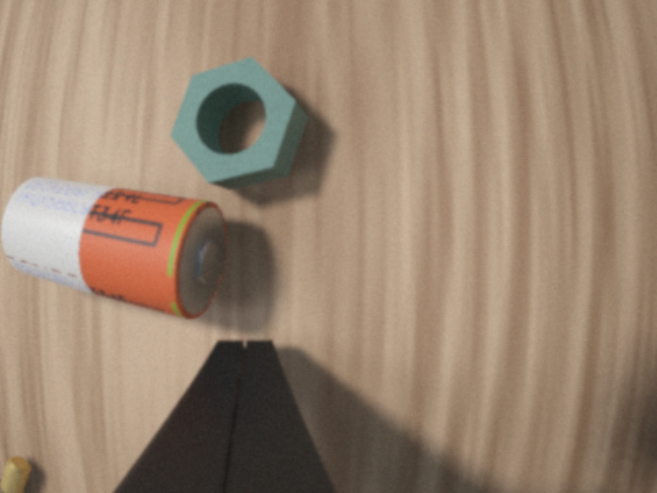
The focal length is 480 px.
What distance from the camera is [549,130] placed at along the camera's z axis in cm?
10.2

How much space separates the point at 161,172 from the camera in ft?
0.381

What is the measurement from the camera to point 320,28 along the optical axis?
0.110 meters

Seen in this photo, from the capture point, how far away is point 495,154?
0.340 feet

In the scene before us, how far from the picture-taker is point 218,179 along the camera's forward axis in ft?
0.326

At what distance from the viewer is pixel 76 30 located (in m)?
0.121

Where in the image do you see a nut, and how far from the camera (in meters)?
[212,110], 0.106 meters

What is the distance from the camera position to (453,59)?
0.105 m

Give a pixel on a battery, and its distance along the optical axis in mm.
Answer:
(118, 243), 90 mm

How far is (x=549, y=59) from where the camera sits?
0.332 ft
